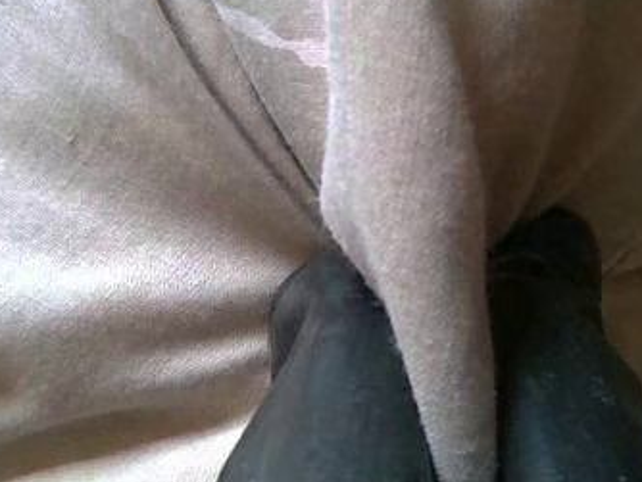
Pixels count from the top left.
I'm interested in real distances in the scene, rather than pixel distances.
est. distance the spot at pixel <512, 166> to the spot at pixel <210, 210>: 40 mm.
the spot at pixel <602, 210> depth (from camera): 88 mm.
straight-line distance the spot at pixel <77, 168> to the spot at pixel <602, 210>: 62 mm.
the spot at pixel <50, 148>/the spot at pixel <512, 166> closer to camera: The spot at pixel <512, 166>.
d(the spot at pixel <50, 148>, the spot at pixel <66, 456>): 43 mm.
camera range to the spot at pixel <148, 241>: 97 mm.
estimated depth of the spot at pixel <210, 210>: 95 mm.
